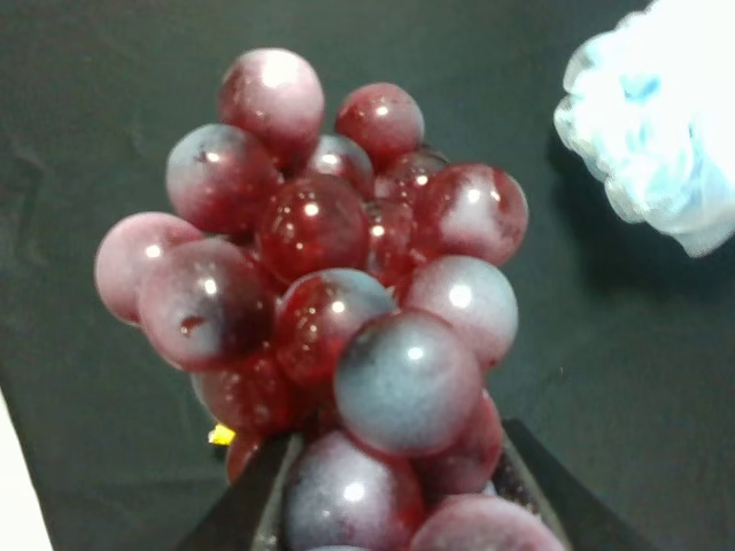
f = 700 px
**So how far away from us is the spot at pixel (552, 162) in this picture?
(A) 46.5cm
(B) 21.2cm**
A

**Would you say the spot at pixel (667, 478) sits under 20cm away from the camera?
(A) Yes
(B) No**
B

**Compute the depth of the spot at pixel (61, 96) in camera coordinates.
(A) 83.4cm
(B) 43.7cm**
B

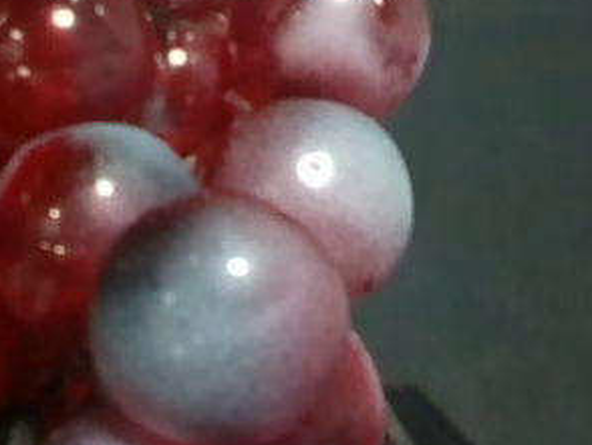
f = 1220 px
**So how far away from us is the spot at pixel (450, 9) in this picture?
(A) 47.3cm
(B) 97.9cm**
A

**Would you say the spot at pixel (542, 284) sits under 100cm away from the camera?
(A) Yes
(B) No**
A

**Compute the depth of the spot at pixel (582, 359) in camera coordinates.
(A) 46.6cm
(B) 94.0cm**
A

